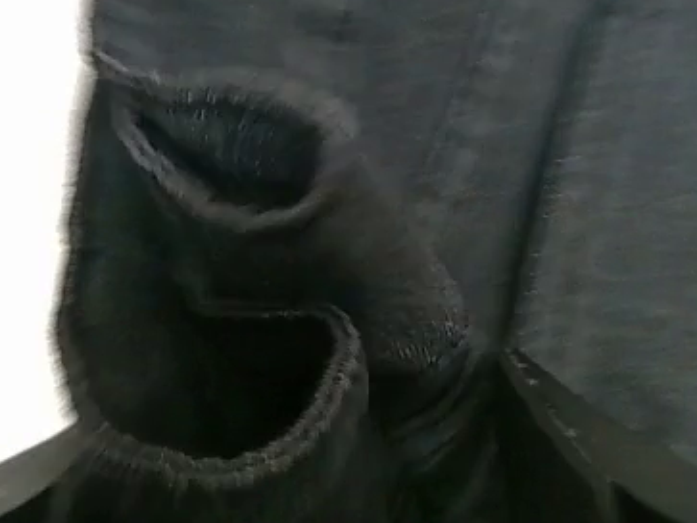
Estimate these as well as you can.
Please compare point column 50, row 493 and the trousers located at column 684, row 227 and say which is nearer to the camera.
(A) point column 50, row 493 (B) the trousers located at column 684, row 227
A
